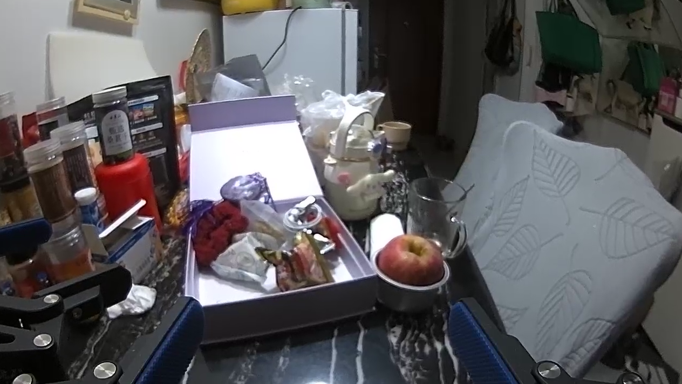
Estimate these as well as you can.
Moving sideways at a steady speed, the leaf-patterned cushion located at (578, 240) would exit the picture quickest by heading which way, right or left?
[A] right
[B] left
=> A
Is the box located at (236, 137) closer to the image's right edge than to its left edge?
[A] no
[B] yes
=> A
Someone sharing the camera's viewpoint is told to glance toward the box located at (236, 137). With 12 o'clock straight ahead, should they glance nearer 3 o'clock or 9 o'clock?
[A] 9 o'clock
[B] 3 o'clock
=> A
